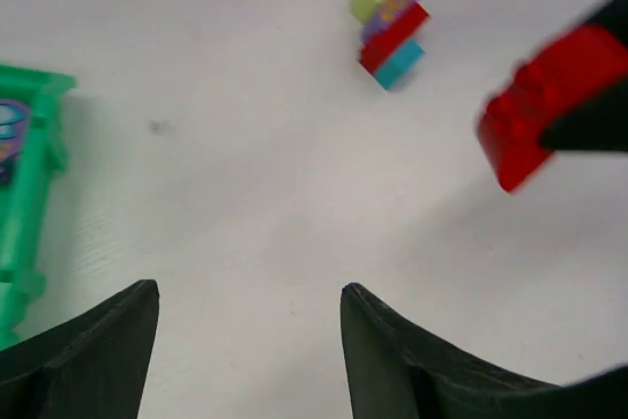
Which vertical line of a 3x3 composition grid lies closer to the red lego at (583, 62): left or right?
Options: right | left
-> right
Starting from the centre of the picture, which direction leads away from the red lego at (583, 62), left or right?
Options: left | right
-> left
